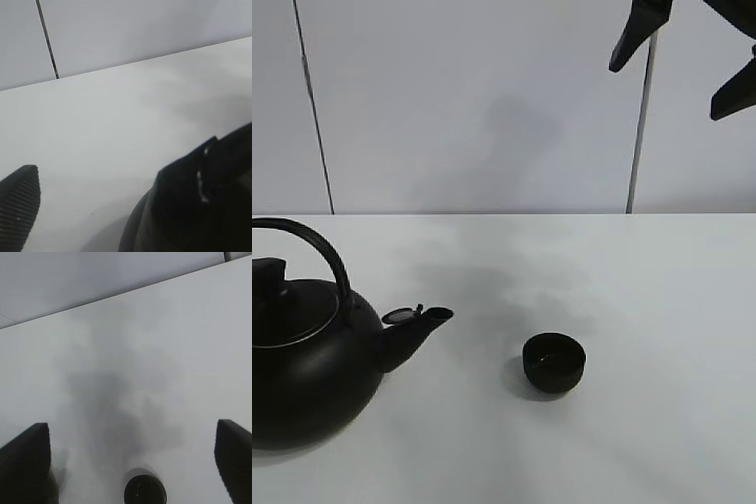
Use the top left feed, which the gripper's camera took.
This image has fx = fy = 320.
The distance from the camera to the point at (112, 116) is 39.2 centimeters.
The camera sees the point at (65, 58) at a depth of 45.6 centimeters.
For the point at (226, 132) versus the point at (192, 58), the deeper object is the point at (192, 58).
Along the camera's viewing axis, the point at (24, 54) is 43.1 centimeters out.
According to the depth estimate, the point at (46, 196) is 30.9 centimeters from the camera.
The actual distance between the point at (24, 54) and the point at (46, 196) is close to 21.3 centimeters.
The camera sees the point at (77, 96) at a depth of 42.6 centimeters.
